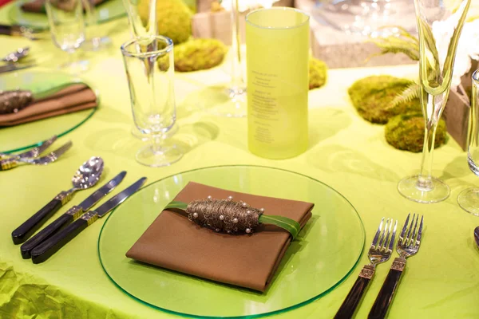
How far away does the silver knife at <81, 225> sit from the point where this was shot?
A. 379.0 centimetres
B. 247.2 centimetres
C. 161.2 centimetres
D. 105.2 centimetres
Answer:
D
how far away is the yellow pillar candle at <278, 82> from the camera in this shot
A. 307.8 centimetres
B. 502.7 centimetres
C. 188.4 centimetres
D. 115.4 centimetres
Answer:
D
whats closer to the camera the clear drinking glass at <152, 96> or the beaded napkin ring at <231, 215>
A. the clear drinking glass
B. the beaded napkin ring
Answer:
B
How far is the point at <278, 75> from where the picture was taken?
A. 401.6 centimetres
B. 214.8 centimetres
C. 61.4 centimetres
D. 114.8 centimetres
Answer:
D
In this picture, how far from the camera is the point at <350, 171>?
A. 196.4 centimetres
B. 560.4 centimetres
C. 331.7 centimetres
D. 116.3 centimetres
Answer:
D
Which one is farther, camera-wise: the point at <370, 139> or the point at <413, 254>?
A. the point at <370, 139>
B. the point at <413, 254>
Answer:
A
